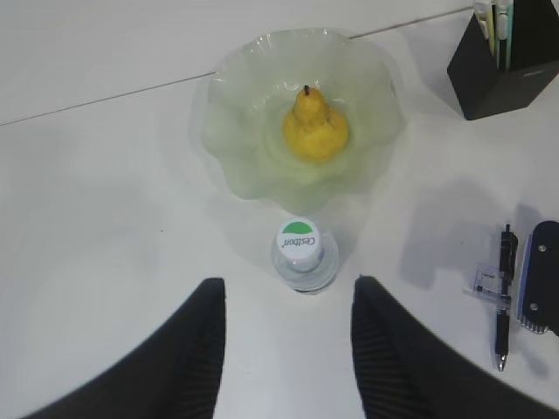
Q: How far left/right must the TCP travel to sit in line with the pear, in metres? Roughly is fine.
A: right: 0.03 meters
